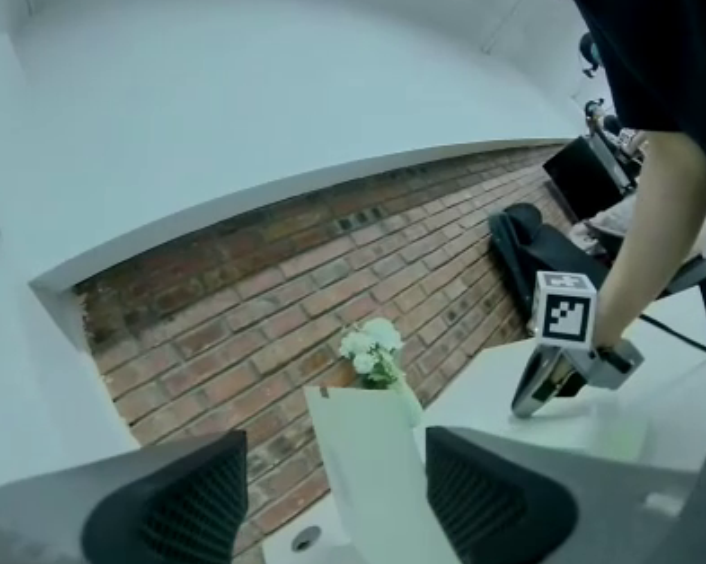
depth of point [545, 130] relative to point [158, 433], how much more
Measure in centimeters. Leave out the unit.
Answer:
140.0
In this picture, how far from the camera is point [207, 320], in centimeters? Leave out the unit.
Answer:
54.8
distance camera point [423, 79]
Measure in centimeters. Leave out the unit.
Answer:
115.7
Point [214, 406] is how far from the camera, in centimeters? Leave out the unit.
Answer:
48.7
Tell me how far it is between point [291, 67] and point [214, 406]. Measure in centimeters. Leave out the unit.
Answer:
104.0
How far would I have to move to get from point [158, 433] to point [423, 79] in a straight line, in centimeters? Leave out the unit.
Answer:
166.7
